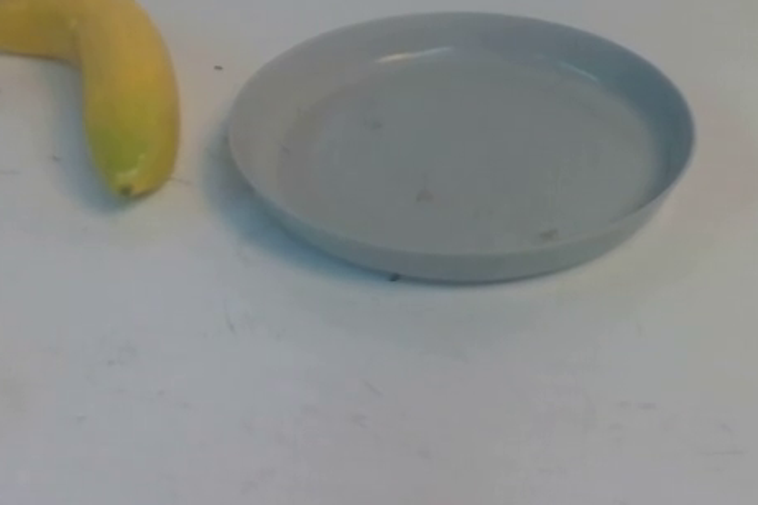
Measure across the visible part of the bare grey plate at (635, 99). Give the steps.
Real size ≈ 18.8 cm
Edge pixels: (229, 148), (691, 148)
Size in pixels = 691 - 229 = 462 px
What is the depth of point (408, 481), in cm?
29.3
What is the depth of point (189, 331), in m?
0.340
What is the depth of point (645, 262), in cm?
37.8
